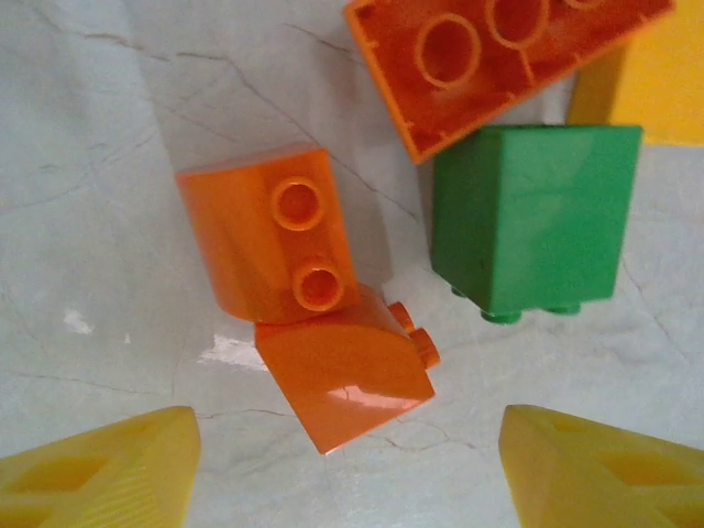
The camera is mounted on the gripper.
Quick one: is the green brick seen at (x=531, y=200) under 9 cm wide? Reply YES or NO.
YES
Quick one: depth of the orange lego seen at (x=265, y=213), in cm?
7.8 cm
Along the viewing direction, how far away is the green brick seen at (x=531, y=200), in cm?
8.5 cm
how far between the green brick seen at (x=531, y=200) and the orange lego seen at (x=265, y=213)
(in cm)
5.2 cm
